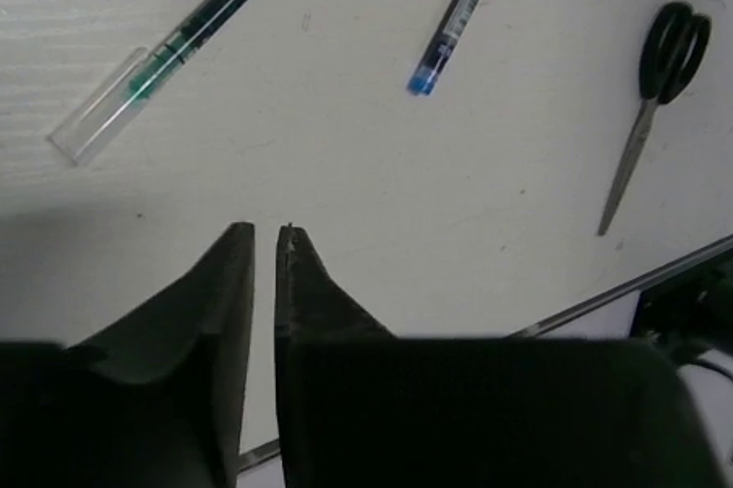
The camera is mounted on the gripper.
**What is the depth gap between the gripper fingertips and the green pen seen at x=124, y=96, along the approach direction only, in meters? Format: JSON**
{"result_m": 0.075}

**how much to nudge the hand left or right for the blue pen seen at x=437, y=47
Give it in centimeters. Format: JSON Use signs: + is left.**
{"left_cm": -7.1}

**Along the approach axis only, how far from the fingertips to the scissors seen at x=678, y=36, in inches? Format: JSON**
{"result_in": 9.3}

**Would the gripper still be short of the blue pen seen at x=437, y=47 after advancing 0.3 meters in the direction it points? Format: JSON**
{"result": false}

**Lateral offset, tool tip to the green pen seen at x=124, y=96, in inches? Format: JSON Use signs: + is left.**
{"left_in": 2.0}

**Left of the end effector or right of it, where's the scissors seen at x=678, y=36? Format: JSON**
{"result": "right"}

